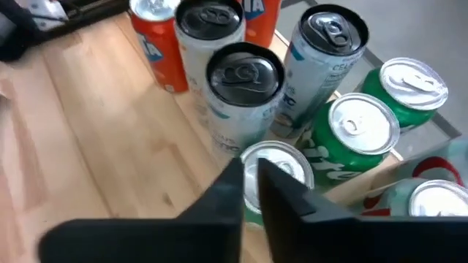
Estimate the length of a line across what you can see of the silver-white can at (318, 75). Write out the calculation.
Actual size ≈ 4.9 cm
Edges: (285, 58), (338, 85)
Size in the image = sqrt((338 - 285)^2 + (85 - 58)^2) = 59 px
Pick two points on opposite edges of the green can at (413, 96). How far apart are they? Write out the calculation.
Actual size ≈ 5.8 cm
Edges: (380, 67), (433, 115)
Size in the image = sqrt((433 - 380)^2 + (115 - 67)^2) = 72 px
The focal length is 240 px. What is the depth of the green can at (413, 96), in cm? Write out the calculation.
Distance = focal length * actual size / size in the image = 240 * 5.8 / 72 = 19.3 cm
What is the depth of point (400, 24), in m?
1.644
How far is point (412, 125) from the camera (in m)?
0.202
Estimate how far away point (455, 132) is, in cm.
130.2
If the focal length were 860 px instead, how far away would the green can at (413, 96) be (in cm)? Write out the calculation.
Distance = focal length * actual size / size in the image = 860 * 5.8 / 72 = 69.3 cm
